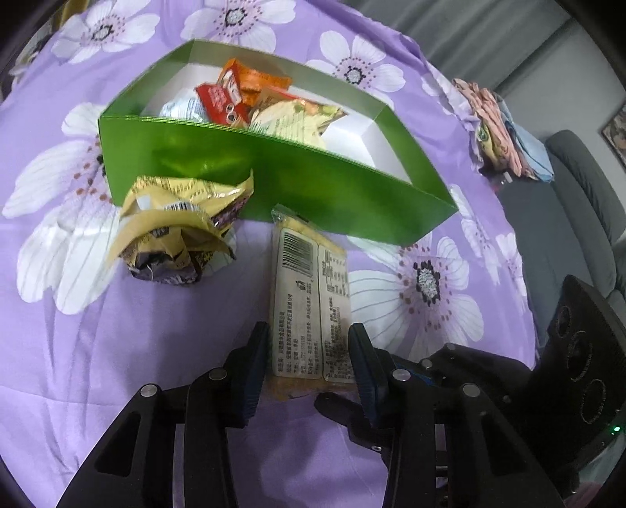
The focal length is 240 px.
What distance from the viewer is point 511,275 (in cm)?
53.4

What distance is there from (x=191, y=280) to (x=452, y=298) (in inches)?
10.01

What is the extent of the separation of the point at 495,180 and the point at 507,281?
413 mm

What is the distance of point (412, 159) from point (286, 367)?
24.3 centimetres

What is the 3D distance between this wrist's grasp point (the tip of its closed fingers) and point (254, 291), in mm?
40

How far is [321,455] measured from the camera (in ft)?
0.346

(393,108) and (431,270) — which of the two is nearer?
(431,270)

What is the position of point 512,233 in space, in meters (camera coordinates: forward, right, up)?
(0.548, 0.627, 0.103)

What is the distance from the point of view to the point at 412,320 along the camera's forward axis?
18.9 cm

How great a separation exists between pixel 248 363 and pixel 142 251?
0.221ft

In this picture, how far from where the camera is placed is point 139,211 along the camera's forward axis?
0.086m

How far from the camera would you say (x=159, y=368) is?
9.4 centimetres

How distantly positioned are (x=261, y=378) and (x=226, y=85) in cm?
18.8

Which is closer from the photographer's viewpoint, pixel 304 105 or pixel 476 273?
pixel 304 105

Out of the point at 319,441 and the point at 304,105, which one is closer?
the point at 319,441

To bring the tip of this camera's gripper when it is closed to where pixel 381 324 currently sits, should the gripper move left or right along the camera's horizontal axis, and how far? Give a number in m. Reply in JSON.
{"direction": "right", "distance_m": 0.053}

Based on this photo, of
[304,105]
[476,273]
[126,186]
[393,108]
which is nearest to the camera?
[126,186]

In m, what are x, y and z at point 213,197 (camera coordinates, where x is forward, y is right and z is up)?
(0.110, -0.049, 0.035)

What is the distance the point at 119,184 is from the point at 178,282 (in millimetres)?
72

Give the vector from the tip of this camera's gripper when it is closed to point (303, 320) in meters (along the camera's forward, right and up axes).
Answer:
(-0.012, -0.004, 0.008)

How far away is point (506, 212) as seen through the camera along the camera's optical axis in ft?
1.878

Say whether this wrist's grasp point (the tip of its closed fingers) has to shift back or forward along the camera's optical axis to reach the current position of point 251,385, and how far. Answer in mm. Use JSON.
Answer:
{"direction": "back", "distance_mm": 53}

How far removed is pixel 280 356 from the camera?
107 mm

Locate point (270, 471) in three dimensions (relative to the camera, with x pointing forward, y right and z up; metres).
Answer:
(0.090, -0.021, -0.106)

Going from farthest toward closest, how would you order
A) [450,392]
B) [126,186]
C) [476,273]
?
[476,273] → [126,186] → [450,392]

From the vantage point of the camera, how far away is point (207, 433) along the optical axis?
5.0cm

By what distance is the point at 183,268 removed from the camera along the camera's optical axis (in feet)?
0.325
